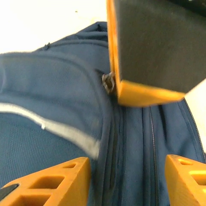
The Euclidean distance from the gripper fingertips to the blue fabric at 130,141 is 3.5 cm.
